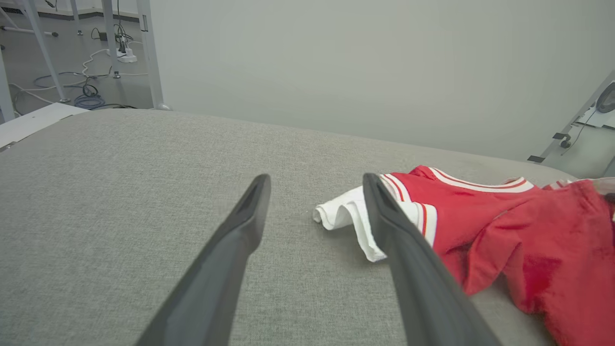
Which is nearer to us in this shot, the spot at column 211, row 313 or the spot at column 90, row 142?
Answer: spot at column 211, row 313
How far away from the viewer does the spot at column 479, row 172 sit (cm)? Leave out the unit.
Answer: 40.2
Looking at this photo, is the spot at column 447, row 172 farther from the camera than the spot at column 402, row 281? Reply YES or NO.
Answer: YES
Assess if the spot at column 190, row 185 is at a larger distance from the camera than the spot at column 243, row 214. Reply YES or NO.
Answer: YES
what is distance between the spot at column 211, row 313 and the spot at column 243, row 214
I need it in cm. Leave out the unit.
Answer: 3.1
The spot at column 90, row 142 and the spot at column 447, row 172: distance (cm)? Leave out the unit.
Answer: 50.4
